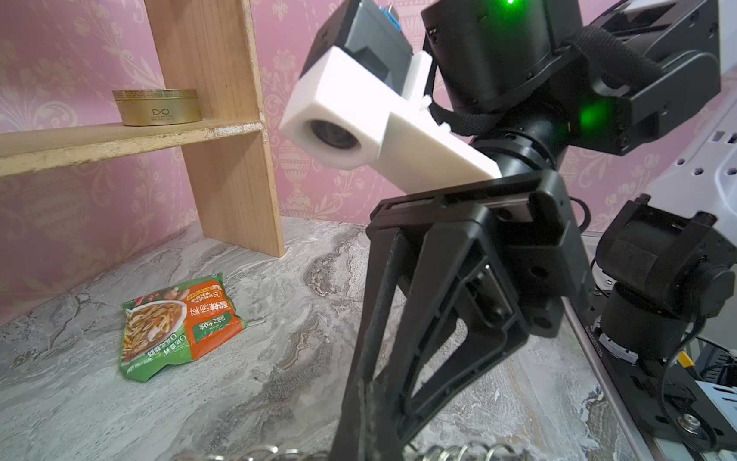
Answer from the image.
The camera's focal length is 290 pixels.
Which is nearer to the camera, would you say: the point at <605, 133> or the point at <73, 155>?
The point at <605, 133>
Work out whether the point at <638, 308> or the point at <189, 55> is the more distant one.
The point at <189, 55>
Find the depth of the point at <72, 449>. Answer in inches.
9.5 inches
Verify: the point at <345, 281> has smaller depth from the camera than the point at <370, 322>. (Y/N)
N
How distant is the point at <189, 55> from the point at <72, 449> in inches?
18.1 inches
Let me check the distance from the point at <370, 322> to the point at <345, 281>. Answer in inches.
12.9 inches
